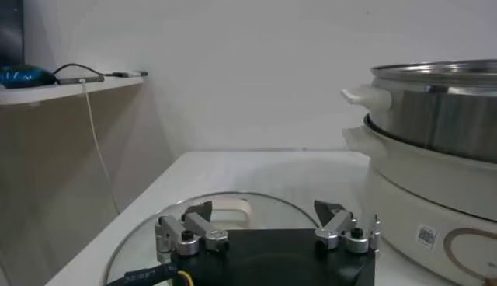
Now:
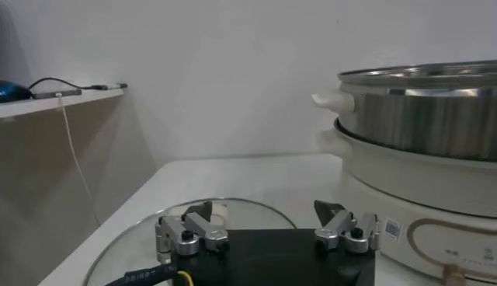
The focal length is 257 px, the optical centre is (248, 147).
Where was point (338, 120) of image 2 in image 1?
[368, 116]
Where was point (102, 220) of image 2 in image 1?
[119, 206]
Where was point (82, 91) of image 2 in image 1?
[104, 78]
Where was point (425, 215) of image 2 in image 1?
[465, 224]
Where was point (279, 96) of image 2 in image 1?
[301, 89]
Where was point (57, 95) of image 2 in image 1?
[80, 81]
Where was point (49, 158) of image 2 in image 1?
[70, 143]
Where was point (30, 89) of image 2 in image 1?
[55, 75]
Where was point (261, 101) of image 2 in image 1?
[282, 94]
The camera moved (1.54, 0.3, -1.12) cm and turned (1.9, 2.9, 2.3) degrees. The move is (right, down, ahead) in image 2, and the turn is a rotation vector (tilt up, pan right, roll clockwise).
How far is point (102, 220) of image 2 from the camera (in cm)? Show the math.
In image 1: (119, 206)
Lens distortion: small
Corrected for the turn = (119, 206) rotated by (-1.9, -2.9, -2.3) degrees = (104, 222)
Parallax in x = 104 − 102 = 2 px, too small to triangulate
Estimated depth ≈ 85.1 cm
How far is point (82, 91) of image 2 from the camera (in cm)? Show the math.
In image 1: (104, 78)
Lens distortion: small
Corrected for the turn = (104, 78) rotated by (-1.9, -2.9, -2.3) degrees = (85, 91)
Parallax in x = 85 − 82 = 3 px, too small to triangulate
Estimated depth ≈ 56.4 cm
